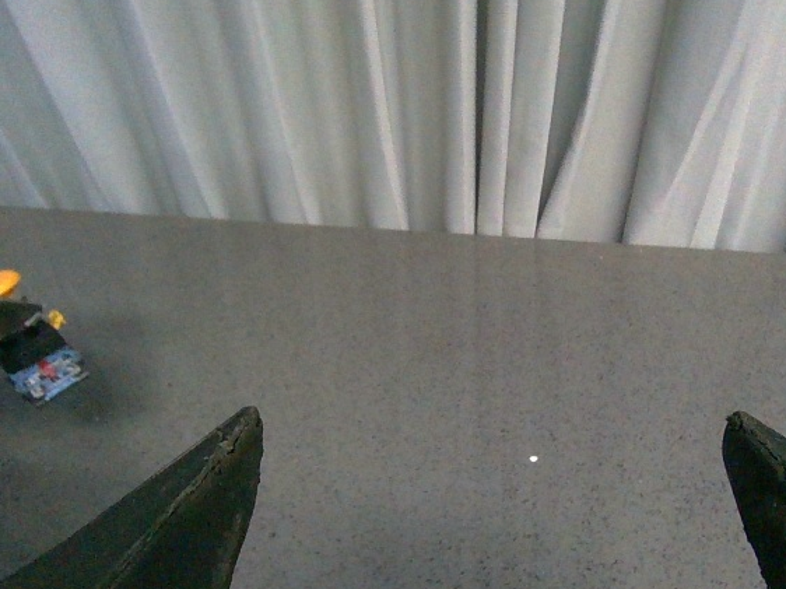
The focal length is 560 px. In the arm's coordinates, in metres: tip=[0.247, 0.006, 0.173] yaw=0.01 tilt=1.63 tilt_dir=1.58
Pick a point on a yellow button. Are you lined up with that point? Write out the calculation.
Yellow button: pixel (10, 284)
Spot straight below the gripper: below the picture
Offset right in the picture ~ -0.304 m
Offset up in the picture ~ 0.253 m
Picture right, in the arm's axes = (cos(yaw), sin(yaw)) = (cos(0.01), sin(0.01)) = (1.000, 0.010)
Picture up, in the arm's axes = (-sin(yaw), cos(yaw)) = (-0.010, 1.000)
Move = offset right * picture right + offset up * picture up = -0.304 * (1.000, 0.010) + 0.253 * (-0.010, 1.000) = (-0.307, 0.250) m
Target = tip + move = (0.247, 0.006) + (-0.307, 0.250) = (-0.060, 0.256) m
Length of the move = sqrt((-0.307)**2 + 0.250**2) = 0.396 m
Lined up (within 0.02 m)? 0.396 >= 0.02, so no
